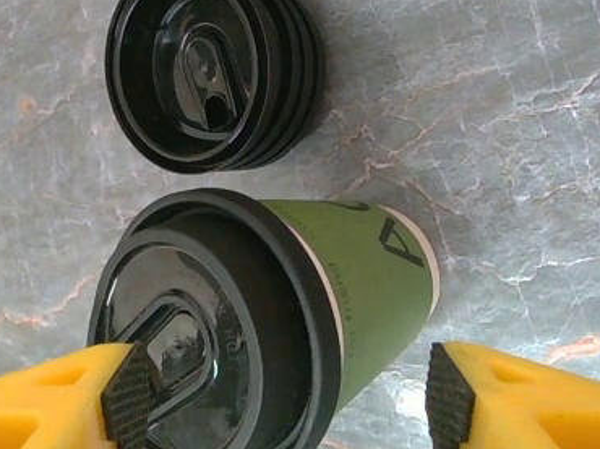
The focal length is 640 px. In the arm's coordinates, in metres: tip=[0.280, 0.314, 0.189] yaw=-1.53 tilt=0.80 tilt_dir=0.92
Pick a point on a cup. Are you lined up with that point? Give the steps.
Cup: at (268, 308)
Going straight down, the gripper lands at: (581, 237)
Gap right in the image ≈ -0.048 m
Gap up in the image ≈ -0.009 m
Image right, in the arm's axes = (cos(yaw), sin(yaw)) = (cos(-1.53), sin(-1.53)) = (0.041, -0.999)
Image up, in the arm's axes = (-sin(yaw), cos(yaw)) = (0.999, 0.041)
Move = gap right × image right + gap up × image up = -0.048 × (0.041, -0.999) + (-0.009) × (0.999, 0.041) = (-0.011, 0.048) m
Goal = tip + move = (0.280, 0.314) + (-0.011, 0.048) = (0.269, 0.362) m
Length of the move = √((-0.011)² + 0.048²) = 0.049 m
Lined up (within 0.02 m)? 0.049 ≥ 0.02, so no
